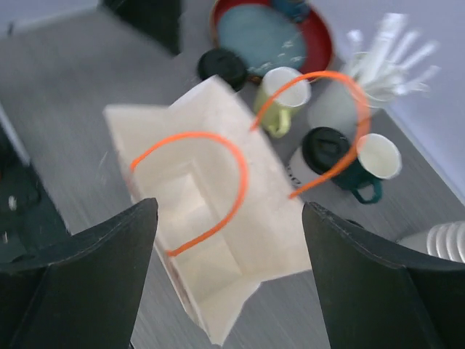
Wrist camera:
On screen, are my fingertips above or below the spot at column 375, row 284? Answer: Above.
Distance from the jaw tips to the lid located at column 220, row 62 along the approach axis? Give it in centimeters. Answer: About 35.7 cm.
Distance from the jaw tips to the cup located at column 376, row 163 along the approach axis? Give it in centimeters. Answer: About 24.1 cm.
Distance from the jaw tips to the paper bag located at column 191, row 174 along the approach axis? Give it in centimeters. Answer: About 23.3 cm.
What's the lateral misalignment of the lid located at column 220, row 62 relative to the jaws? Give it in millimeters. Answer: 20 mm to the left.
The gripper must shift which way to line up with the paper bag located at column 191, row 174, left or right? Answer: Left.
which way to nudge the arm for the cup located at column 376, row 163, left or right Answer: Right.
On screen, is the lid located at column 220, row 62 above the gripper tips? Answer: Yes.
